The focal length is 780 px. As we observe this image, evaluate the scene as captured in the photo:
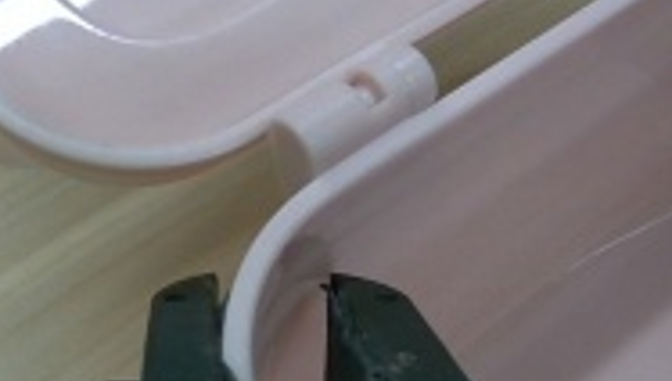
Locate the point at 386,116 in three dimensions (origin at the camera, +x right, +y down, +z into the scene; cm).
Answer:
(0.6, -1.0, 10.9)

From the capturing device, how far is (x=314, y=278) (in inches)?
4.55

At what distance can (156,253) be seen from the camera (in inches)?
8.97

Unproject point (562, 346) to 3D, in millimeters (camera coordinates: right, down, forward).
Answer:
(61, 43, 221)

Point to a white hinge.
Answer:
[361, 98]

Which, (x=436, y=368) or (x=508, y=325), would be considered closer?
(x=436, y=368)

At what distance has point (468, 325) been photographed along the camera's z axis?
213mm

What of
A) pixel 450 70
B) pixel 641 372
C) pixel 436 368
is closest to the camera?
pixel 436 368

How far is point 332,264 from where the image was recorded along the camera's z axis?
118 mm

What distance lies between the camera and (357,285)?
105 millimetres

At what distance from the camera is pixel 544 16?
0.302 metres

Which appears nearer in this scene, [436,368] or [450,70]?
[436,368]

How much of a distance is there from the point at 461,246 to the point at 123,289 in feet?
0.332

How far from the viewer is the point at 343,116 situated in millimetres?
105

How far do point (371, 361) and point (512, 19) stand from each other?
0.236 meters

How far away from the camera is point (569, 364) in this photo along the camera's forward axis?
0.715ft

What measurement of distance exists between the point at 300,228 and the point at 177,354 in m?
0.023

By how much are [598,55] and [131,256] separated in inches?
5.56
